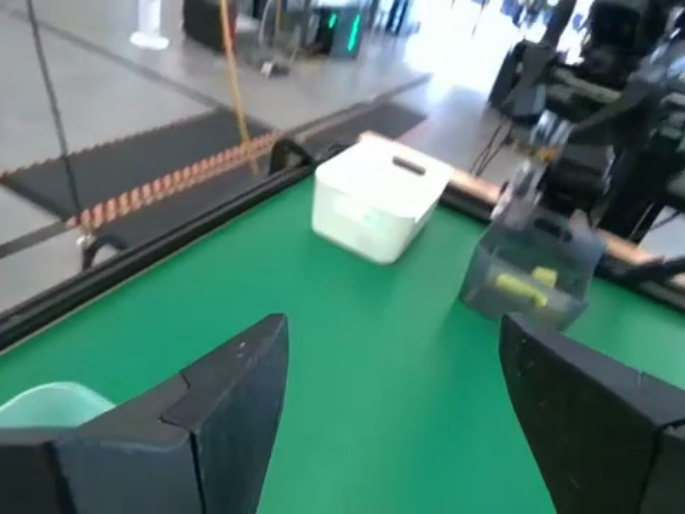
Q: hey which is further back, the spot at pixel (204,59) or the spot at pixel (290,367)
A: spot at pixel (204,59)
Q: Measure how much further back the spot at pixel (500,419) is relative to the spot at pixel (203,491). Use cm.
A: 36.4
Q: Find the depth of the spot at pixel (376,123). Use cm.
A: 335.9
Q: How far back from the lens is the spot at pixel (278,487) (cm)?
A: 33.5
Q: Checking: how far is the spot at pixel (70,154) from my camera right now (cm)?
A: 217.4
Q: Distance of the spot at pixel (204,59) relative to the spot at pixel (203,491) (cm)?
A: 416.5
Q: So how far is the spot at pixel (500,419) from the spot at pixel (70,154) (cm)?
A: 233.3
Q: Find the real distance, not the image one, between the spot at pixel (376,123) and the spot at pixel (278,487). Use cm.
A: 324.4
